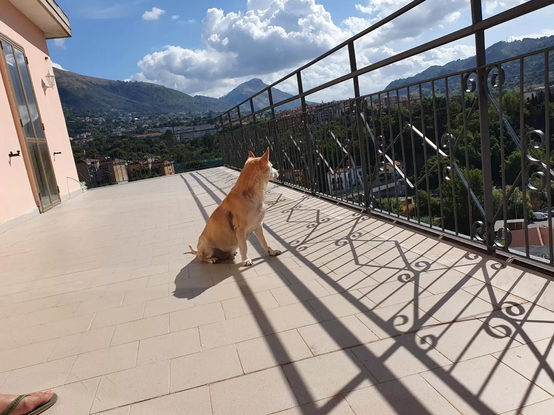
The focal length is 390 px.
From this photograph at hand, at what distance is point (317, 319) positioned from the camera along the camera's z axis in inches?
87.4

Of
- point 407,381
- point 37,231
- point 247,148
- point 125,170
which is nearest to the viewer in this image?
point 407,381

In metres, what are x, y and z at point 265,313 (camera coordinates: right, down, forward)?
(-0.07, 0.65, 2.39)

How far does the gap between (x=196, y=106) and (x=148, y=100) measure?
8857 millimetres

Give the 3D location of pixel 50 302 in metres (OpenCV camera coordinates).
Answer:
(-1.77, 0.74, 3.04)

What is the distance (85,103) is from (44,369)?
36147 mm

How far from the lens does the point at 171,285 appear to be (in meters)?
3.09

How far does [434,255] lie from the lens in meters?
2.94

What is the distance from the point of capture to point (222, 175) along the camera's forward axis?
11446 millimetres

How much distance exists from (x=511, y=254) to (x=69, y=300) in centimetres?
325

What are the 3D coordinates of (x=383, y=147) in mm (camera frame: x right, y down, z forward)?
(1078, -610, 3912)

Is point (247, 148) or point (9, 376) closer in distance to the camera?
point (9, 376)

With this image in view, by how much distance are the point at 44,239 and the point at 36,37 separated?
782cm

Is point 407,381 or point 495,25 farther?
point 495,25

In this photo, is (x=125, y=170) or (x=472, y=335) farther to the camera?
(x=125, y=170)

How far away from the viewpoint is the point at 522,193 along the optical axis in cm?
238

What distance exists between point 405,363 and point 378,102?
9.26 ft

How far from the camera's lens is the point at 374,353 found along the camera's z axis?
1803 millimetres

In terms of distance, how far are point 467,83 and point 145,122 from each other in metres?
23.0

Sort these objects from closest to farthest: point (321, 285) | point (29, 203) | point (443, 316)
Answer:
point (443, 316)
point (321, 285)
point (29, 203)

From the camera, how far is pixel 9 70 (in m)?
7.84

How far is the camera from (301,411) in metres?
1.50

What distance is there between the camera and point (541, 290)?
2.14 meters
